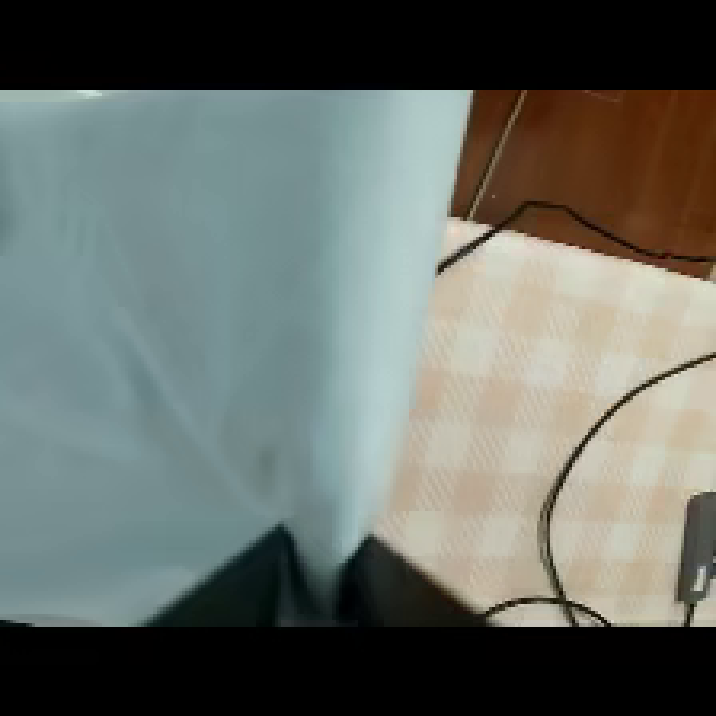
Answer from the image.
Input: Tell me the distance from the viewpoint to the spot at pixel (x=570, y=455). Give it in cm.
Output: 53.9 cm
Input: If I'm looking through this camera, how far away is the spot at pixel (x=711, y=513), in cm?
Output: 60.7 cm
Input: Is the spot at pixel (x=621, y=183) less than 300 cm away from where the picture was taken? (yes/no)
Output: Yes
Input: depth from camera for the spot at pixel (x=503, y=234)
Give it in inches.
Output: 18.8 in
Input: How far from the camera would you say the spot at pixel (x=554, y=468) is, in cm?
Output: 53.5 cm
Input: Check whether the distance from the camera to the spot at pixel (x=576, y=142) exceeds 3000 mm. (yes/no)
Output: No
